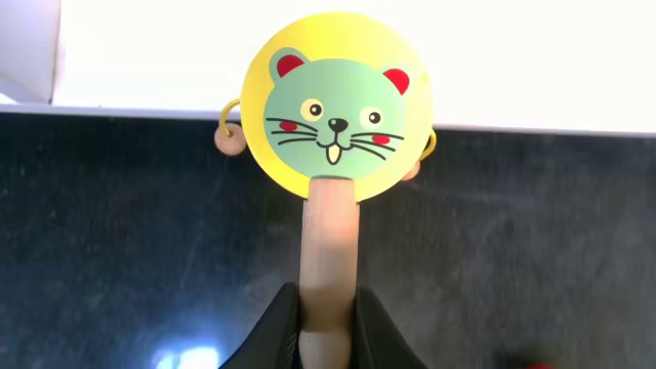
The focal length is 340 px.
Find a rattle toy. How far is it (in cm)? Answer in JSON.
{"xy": [338, 117], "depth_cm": 8.6}
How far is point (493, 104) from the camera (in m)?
0.206
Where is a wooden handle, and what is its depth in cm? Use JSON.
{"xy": [328, 246], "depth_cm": 8.5}
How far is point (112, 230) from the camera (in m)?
0.232
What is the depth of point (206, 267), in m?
0.241
